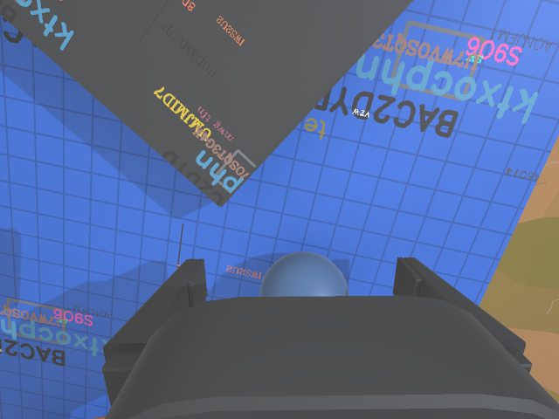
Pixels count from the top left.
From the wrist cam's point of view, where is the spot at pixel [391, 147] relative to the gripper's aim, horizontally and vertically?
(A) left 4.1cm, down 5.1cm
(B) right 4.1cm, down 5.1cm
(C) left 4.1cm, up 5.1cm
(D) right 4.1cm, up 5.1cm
D
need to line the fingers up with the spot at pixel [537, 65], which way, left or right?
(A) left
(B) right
B
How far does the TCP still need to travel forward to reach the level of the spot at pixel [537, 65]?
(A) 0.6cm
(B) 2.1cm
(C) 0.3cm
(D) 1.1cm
B
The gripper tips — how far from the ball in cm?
0.9cm
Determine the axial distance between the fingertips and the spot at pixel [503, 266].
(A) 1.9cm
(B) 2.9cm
A
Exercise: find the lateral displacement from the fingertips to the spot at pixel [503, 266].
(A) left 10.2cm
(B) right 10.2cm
B
